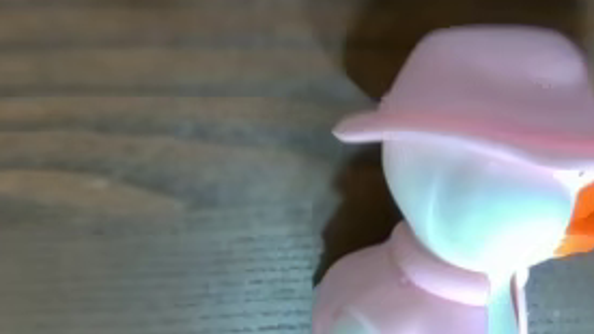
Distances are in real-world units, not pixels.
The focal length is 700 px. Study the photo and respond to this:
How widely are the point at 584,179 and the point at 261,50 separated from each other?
0.293ft

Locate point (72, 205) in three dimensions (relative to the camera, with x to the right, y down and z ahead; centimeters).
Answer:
(-6.4, 1.1, 20.1)

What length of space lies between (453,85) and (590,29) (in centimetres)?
6.6

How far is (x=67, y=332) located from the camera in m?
0.211

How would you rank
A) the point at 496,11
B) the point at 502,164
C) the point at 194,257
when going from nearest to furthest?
the point at 502,164, the point at 496,11, the point at 194,257

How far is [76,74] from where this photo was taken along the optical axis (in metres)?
0.192

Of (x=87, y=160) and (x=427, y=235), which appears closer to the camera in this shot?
(x=427, y=235)

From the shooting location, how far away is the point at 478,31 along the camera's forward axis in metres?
0.143

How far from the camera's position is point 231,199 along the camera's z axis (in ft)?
0.648

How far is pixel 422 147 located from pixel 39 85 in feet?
0.361

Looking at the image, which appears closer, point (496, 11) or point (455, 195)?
point (455, 195)

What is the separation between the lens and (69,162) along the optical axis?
198 millimetres

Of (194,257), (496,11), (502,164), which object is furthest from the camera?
(194,257)

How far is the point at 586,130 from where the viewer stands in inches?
5.20

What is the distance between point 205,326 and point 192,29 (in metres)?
0.086

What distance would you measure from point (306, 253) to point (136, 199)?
51 mm

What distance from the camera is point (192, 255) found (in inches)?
7.96

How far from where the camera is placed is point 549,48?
5.53 inches

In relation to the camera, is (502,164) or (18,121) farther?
(18,121)

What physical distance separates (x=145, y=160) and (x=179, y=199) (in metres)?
0.014

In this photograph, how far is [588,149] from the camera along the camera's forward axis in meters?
0.129

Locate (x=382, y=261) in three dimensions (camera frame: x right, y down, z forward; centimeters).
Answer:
(2.0, 2.2, 16.2)

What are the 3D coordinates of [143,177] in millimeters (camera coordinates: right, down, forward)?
(-43, 3, 197)
